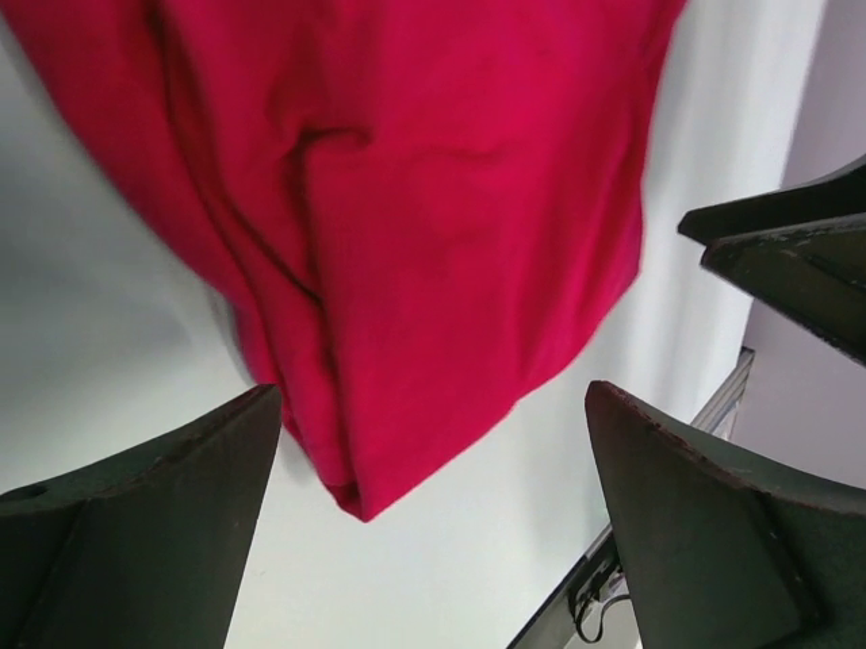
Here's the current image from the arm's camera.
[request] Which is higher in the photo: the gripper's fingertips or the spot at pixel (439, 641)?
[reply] The gripper's fingertips.
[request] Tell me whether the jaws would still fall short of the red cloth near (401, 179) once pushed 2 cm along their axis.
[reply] Yes.
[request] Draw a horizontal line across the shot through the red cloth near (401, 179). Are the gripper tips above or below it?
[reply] Below.
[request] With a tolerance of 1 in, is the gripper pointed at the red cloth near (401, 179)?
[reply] No.
